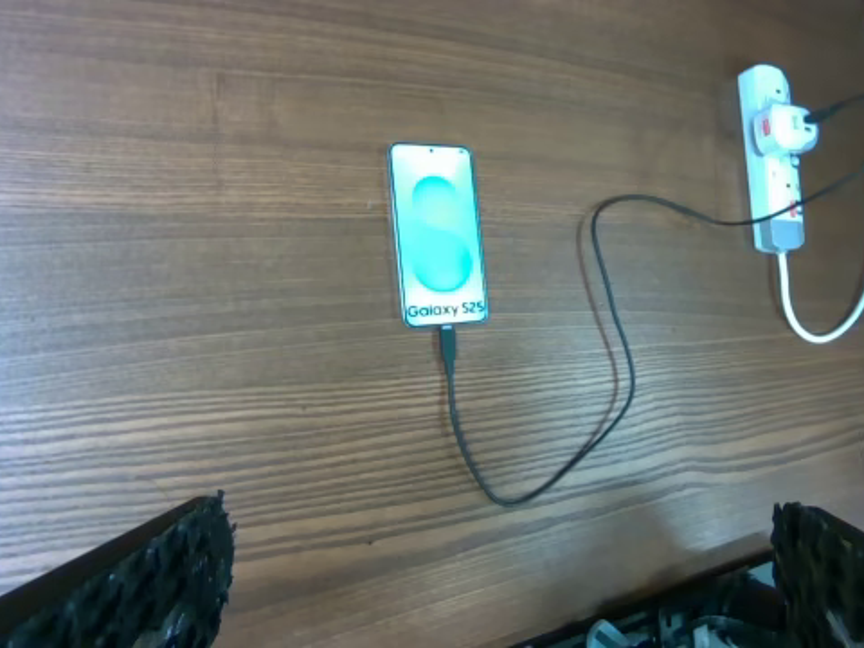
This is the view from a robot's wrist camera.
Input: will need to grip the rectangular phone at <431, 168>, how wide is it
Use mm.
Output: around 70 millimetres
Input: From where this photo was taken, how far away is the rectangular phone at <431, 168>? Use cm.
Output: around 46.8 centimetres
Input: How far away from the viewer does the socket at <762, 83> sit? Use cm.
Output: around 63.6 centimetres
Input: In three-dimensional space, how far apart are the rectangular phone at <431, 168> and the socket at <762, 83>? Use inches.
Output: around 15.9 inches
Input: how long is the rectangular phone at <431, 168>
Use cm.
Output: around 14.4 centimetres
